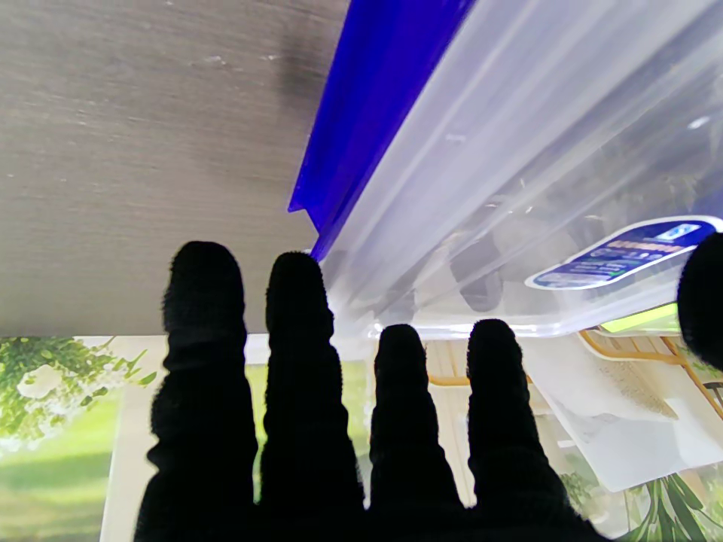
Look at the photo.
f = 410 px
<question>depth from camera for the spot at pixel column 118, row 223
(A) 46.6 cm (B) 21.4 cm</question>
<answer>(B)</answer>
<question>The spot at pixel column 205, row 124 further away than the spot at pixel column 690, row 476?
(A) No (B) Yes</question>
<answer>(A)</answer>
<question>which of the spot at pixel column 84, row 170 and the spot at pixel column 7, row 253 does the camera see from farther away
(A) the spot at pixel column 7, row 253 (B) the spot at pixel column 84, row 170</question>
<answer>(A)</answer>
